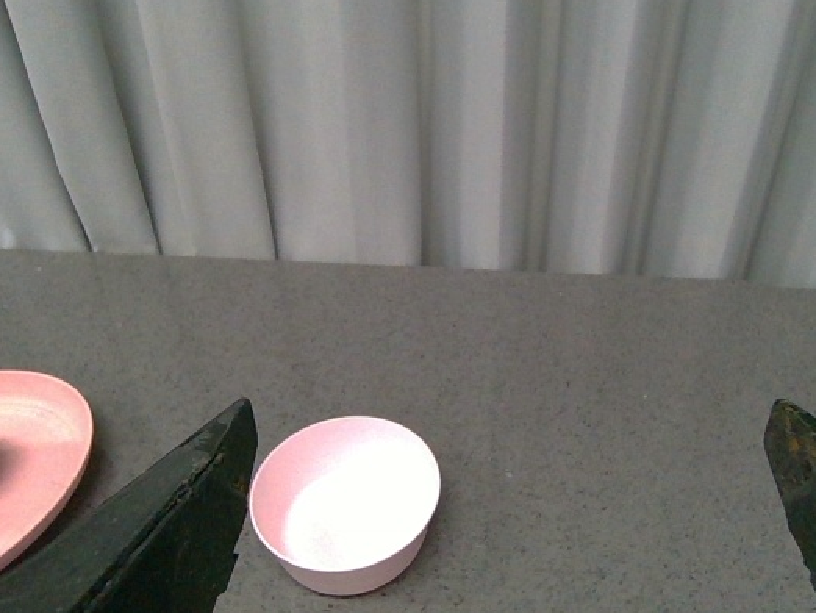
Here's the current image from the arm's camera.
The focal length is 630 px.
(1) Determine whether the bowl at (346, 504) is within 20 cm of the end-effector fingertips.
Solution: nope
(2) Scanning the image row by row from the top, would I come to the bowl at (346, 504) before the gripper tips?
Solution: nope
